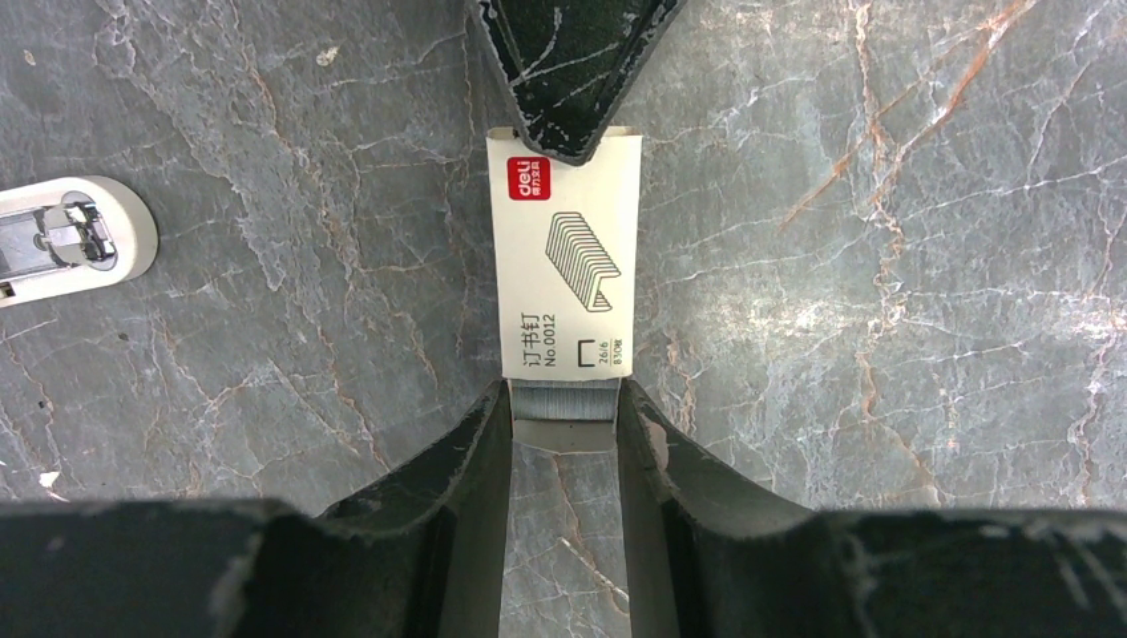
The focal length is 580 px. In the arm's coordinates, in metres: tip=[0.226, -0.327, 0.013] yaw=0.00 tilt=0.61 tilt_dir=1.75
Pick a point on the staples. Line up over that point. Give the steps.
Staples: pixel (564, 416)
Spot straight below the gripper: (565, 392)
Error right in the picture ≈ 0.001 m
Error up in the picture ≈ -0.002 m
Picture right, in the arm's axes = (cos(yaw), sin(yaw)) = (cos(0.00), sin(0.00)) = (1.000, 0.000)
Picture up, in the arm's axes = (-sin(yaw), cos(yaw)) = (0.000, 1.000)
Move = error right × picture right + error up × picture up = 0.001 × (1.000, 0.000) + (-0.002) × (0.000, 1.000) = (0.001, -0.002) m
New position = tip + move = (0.226, -0.327) + (0.001, -0.002) = (0.227, -0.329) m
Distance to move = √(0.001² + (-0.002)²) = 0.002 m
Already lined up (within 0.02 m)? 0.002 < 0.02, so yes
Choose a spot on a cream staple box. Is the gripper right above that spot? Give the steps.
Cream staple box: pixel (564, 266)
Spot straight below the gripper: (565, 392)
Error right in the picture ≈ 0.003 m
Error up in the picture ≈ 0.037 m
Picture right, in the arm's axes = (cos(yaw), sin(yaw)) = (cos(0.00), sin(0.00)) = (1.000, 0.000)
Picture up, in the arm's axes = (-sin(yaw), cos(yaw)) = (0.000, 1.000)
Move = error right × picture right + error up × picture up = 0.003 × (1.000, 0.000) + 0.037 × (0.000, 1.000) = (0.003, 0.037) m
New position = tip + move = (0.226, -0.327) + (0.003, 0.037) = (0.229, -0.290) m
Distance to move = √(0.003² + 0.037²) = 0.037 m
Lined up (within 0.02 m)? 0.037 ≥ 0.02, so no
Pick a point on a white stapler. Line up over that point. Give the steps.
White stapler: pixel (68, 245)
Spot straight below the gripper: (565, 392)
Error right in the picture ≈ -0.121 m
Error up in the picture ≈ 0.039 m
Picture right, in the arm's axes = (cos(yaw), sin(yaw)) = (cos(0.00), sin(0.00)) = (1.000, 0.000)
Picture up, in the arm's axes = (-sin(yaw), cos(yaw)) = (0.000, 1.000)
Move = error right × picture right + error up × picture up = -0.121 × (1.000, 0.000) + 0.039 × (0.000, 1.000) = (-0.121, 0.039) m
New position = tip + move = (0.226, -0.327) + (-0.121, 0.039) = (0.105, -0.288) m
Distance to move = √((-0.121)² + 0.039²) = 0.127 m
Already lined up (within 0.02 m)? 0.127 ≥ 0.02, so no
